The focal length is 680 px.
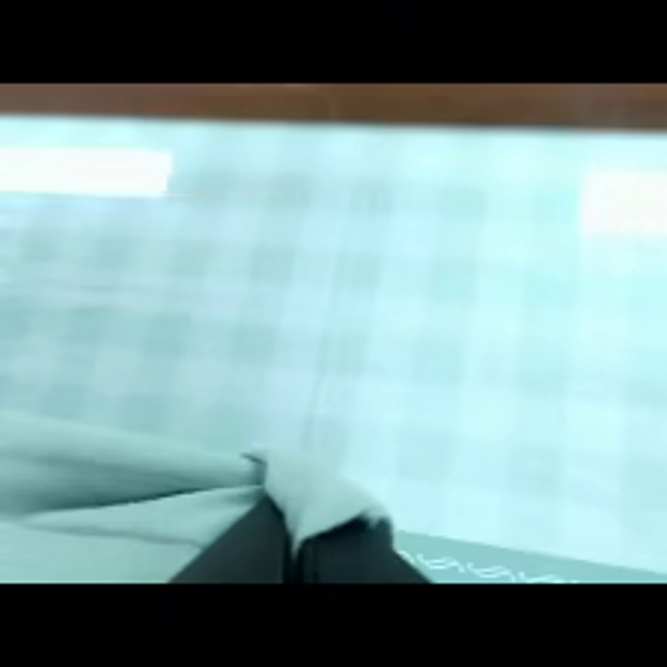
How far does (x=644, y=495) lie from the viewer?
0.467 meters

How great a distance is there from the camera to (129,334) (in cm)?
59.7

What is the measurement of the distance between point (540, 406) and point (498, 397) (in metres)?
0.030

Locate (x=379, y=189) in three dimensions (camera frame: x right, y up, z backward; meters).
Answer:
(0.079, 0.160, -0.601)

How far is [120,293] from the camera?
0.613 m

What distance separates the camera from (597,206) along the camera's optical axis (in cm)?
55.8

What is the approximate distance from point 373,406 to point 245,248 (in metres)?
0.185

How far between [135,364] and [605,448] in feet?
1.230

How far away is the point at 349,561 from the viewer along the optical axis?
14.0 cm

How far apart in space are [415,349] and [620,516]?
7.32 inches

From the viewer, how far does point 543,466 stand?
487 millimetres

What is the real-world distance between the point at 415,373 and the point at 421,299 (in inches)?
2.53

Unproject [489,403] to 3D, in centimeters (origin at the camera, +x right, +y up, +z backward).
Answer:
(15.0, -2.5, -51.1)

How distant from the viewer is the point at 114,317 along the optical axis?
1.991 ft

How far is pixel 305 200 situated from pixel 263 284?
0.293 ft

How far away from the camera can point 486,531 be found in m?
0.479

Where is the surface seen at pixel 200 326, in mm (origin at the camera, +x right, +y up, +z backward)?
(-76, 38, -586)

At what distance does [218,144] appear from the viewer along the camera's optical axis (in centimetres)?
65.7
